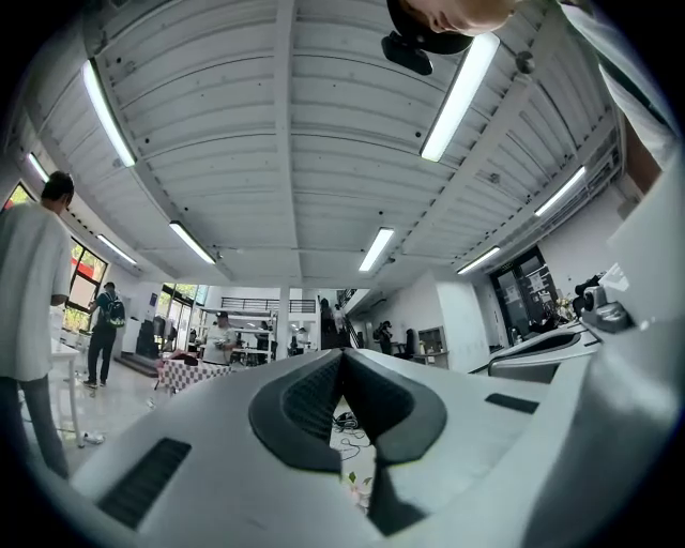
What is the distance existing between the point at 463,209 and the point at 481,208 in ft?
1.16

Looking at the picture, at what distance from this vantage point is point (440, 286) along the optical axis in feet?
12.23

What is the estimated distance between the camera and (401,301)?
5018mm

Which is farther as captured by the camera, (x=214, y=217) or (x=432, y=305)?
(x=432, y=305)

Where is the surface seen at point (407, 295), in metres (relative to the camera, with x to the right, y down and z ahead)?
(2.041, 0.757, 4.795)

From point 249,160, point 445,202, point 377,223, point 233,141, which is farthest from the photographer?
point 377,223

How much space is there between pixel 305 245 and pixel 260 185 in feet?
4.59

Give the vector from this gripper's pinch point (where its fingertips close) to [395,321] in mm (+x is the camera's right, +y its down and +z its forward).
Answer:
(1835, 1666, 5147)

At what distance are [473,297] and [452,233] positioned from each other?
2.38 meters

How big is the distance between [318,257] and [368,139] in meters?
2.41

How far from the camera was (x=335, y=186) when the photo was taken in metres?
1.88

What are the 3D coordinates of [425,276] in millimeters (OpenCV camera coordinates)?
(2266, 133, 4082)

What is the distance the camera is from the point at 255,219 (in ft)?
7.47

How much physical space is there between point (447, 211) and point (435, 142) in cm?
154.5

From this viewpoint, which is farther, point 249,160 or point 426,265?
point 426,265

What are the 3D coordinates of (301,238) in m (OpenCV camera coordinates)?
(-0.721, -0.599, 2.783)

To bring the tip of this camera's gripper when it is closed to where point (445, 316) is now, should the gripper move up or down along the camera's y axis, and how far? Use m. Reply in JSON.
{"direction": "down", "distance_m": 1.027}

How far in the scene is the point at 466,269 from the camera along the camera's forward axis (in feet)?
10.75

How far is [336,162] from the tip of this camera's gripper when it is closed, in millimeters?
1945

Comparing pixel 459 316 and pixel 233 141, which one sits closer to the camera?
pixel 233 141

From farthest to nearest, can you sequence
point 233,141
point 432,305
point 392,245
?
point 432,305 → point 392,245 → point 233,141

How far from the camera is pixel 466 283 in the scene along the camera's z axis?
3.94 metres

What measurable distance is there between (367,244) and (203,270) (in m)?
4.08

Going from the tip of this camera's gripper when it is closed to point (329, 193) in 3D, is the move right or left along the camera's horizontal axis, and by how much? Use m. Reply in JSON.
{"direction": "left", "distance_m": 0.173}

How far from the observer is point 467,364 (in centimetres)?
304.9

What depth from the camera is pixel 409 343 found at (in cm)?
433.3

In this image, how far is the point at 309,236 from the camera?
2745 millimetres
